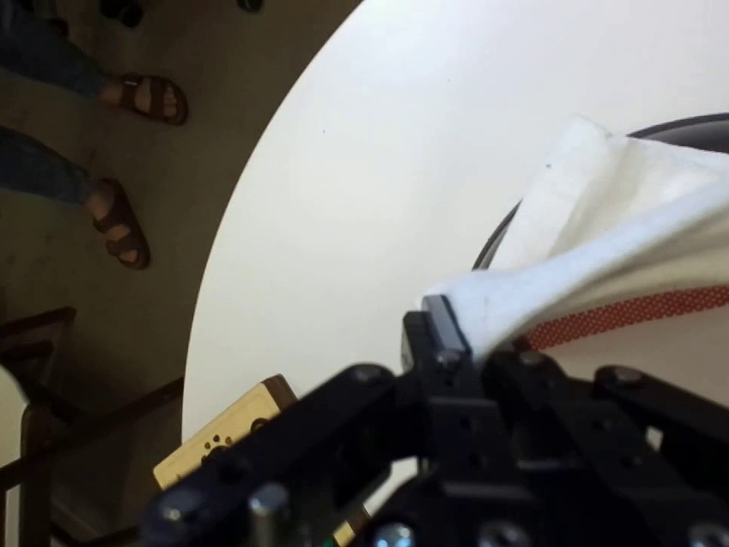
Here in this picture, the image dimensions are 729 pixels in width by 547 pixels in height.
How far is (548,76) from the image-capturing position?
0.369 meters

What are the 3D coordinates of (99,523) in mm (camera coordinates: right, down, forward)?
(-875, 828, 1819)

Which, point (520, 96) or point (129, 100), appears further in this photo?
point (129, 100)

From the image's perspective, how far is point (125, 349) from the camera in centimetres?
170.6

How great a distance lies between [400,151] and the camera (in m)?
0.420

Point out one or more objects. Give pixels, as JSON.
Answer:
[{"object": "cloth", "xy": [639, 251]}]

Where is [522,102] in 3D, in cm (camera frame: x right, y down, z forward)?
(10.6, -11.5, 37.6)

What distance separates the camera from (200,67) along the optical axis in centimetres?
154.2

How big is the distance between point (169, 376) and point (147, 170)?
615mm

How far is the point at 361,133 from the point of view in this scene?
1.423 ft

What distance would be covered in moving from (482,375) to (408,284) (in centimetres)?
28.0

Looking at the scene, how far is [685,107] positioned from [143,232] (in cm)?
156.0

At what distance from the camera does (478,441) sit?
0.095m

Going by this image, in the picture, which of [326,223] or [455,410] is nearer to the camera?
[455,410]

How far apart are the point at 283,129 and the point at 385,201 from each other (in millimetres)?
113

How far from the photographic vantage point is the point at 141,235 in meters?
1.620

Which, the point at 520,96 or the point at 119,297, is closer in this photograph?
the point at 520,96

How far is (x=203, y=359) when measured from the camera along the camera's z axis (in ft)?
1.704
